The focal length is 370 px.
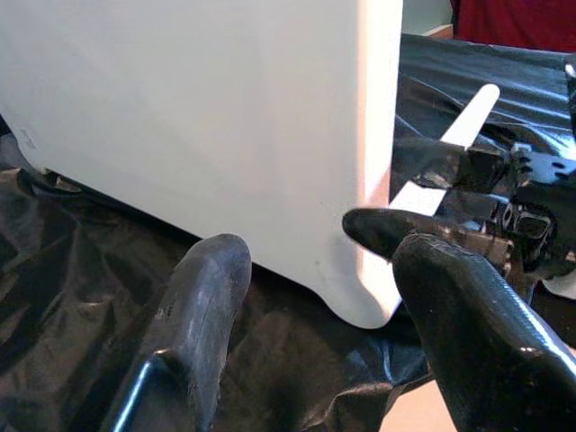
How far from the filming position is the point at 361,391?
0.741 ft

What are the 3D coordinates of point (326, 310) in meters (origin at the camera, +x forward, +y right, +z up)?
(0.270, 0.025, -0.071)

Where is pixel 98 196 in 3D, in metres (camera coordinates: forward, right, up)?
(0.398, -0.214, 0.021)

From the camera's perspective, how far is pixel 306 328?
0.851 feet

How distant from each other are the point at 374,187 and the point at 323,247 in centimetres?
6.0

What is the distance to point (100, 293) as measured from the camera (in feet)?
0.993

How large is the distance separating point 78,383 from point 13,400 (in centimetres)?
4.7

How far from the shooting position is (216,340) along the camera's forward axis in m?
0.072

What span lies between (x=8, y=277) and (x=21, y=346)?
8.8 centimetres

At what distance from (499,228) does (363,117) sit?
0.297ft

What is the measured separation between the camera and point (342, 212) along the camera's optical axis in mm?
201

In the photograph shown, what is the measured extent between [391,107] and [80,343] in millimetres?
273

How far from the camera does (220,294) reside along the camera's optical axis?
0.077 m

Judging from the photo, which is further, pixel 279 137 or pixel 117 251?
pixel 117 251

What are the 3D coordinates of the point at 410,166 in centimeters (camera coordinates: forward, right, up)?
(22.9, 7.4, 3.1)

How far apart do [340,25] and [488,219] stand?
5.10 inches

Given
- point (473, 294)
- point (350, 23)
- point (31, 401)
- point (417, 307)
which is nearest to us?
point (473, 294)

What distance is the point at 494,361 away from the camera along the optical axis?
6.1cm

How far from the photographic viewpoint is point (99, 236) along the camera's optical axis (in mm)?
356

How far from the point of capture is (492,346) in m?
0.061

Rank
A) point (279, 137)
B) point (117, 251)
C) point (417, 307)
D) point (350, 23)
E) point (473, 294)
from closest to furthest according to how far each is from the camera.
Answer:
1. point (473, 294)
2. point (417, 307)
3. point (350, 23)
4. point (279, 137)
5. point (117, 251)

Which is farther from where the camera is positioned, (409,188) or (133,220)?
(133,220)
